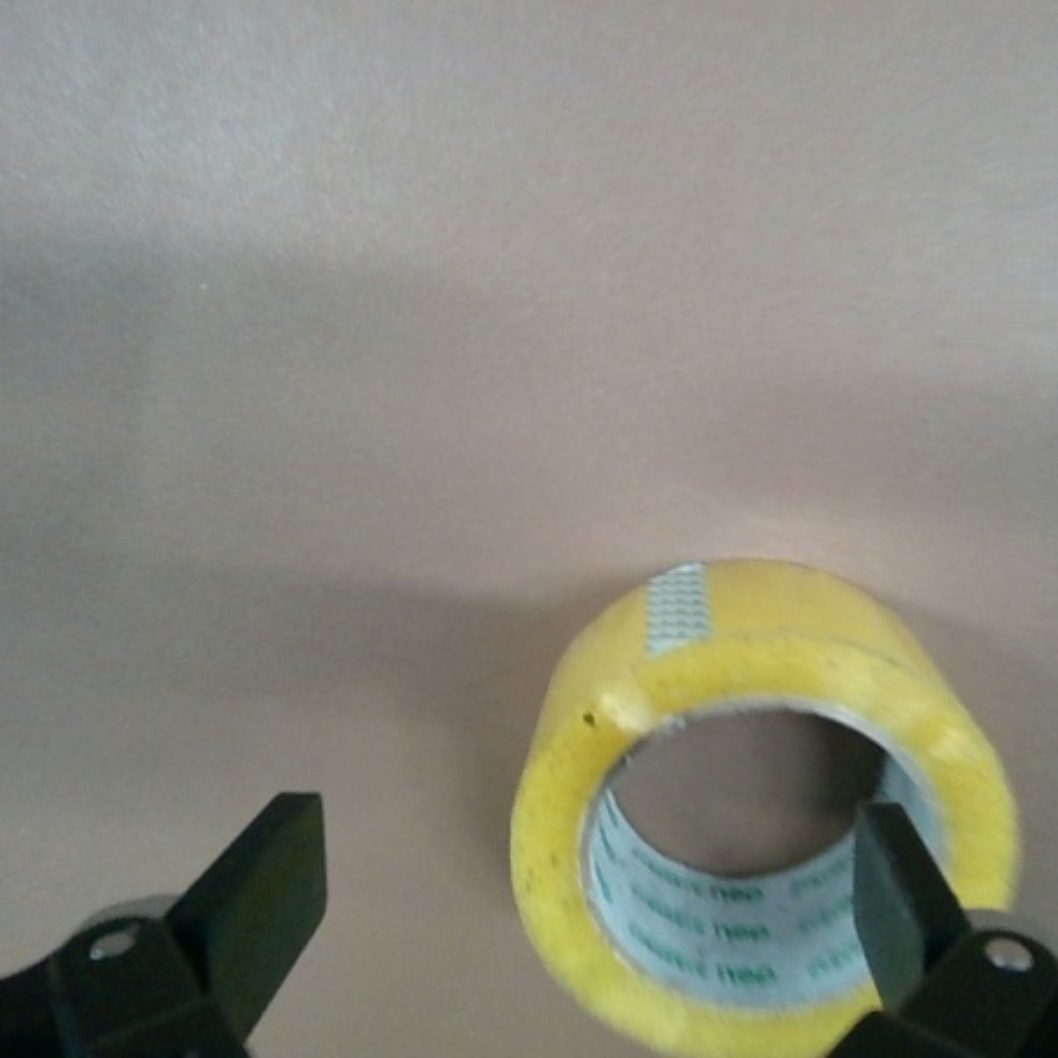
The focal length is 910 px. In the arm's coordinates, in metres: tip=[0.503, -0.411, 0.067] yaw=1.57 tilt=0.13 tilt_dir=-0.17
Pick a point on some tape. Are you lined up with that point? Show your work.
Tape: pixel (711, 965)
Going straight down, the gripper lands at: (602, 774)
Offset right in the image ≈ 0.024 m
Offset up in the image ≈ -0.061 m
Image right, in the arm's axes = (cos(yaw), sin(yaw)) = (cos(1.57), sin(1.57)) = (0.001, 1.000)
Image up, in the arm's axes = (-sin(yaw), cos(yaw)) = (-1.000, 0.001)
Move = offset right * image right + offset up * image up = 0.024 * (0.001, 1.000) + (-0.061) * (-1.000, 0.001) = (0.061, 0.024) m
New position = tip + move = (0.503, -0.411) + (0.061, 0.024) = (0.564, -0.387) m
Length of the move = sqrt(0.061^2 + 0.024^2) = 0.066 m
Lined up (within 0.02 m)? 0.066 >= 0.02, so no
